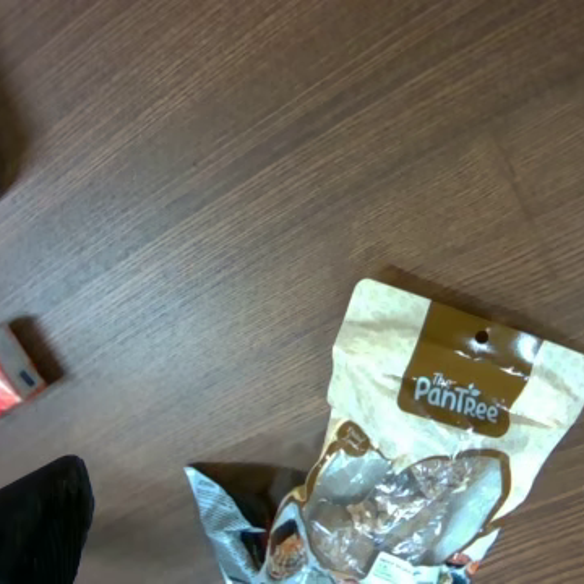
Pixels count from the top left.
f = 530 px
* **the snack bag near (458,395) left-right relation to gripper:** right
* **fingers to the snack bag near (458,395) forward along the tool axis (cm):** 17.6
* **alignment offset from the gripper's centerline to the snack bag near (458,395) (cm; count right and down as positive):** 6.4, 10.7
